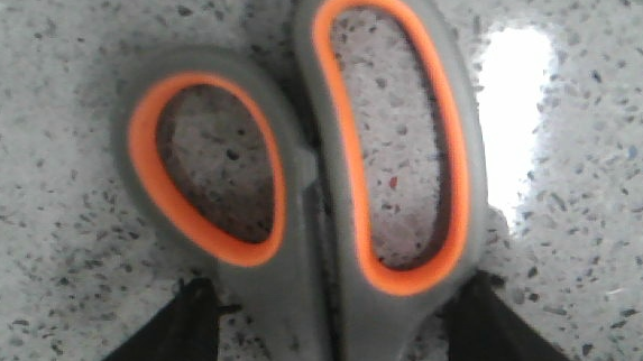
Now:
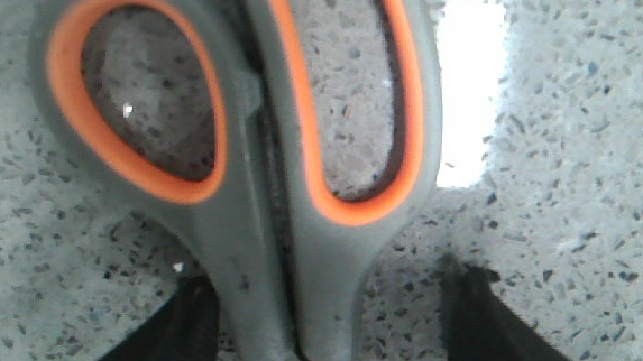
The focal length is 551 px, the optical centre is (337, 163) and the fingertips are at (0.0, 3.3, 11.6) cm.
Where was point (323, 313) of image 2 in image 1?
out of view
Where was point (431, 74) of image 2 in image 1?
[476, 153]
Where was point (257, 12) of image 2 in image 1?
[316, 94]
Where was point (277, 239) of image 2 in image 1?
[326, 301]
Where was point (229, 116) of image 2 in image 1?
[287, 189]
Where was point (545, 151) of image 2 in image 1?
[586, 229]
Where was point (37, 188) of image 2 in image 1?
[109, 244]
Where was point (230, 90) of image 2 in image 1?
[290, 165]
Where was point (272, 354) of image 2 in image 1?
out of view
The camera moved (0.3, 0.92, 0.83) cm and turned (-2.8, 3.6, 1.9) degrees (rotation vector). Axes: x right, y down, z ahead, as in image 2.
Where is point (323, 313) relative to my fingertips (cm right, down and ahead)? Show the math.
In image 1: out of view, so can't triangulate
Estimated depth ≈ 11.4 cm
Right of the camera = (x - centre x) · depth / focal length = (323 - 337) · 11.4 / 551 = -0.3 cm
Down from the camera = (y - centre y) · depth / focal length = (313 - 163) · 11.4 / 551 = 3.1 cm
From the fingertips = (right, down, depth) - fingertips = (-0.3, 3.1, 11.4) - (0.0, 3.3, 11.6) = (-0.3, -0.2, -0.2) cm
Would closing now pinch that exact spot? yes
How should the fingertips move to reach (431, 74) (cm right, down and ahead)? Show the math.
In image 1: (476, 153)
Lens distortion: small
With the camera's turn undone = (476, 153) rotated by (2.8, -3.6, -1.9) degrees = (439, 122)
Parallax in y = 122 - 74 = 48 px
Pixels from centre = 122 - 163 = -41 px
Depth = (focal length · move down - pixels from centre · move ahead) / parallax = (551 · 0.92 - (-41) · 0.83) / 48 = (506.92 - (-34.03)) / 48 = 540.95 / 48 = 11.3 cm
Right of the camera = (x - centre x) · depth / focal length = (431 - 337) · 11.3 / 551 = 1.9 cm
Down from the camera = (y - centre y) · depth / focal length = (74 - 163) · 11.3 / 551 = -1.8 cm
From the fingertips = (right, down, depth) - fingertips = (1.9, -1.8, 11.3) - (0.0, 3.3, 11.6) = (1.9, -5.1, -0.3) cm
Would closing now pinch that exact spot? no
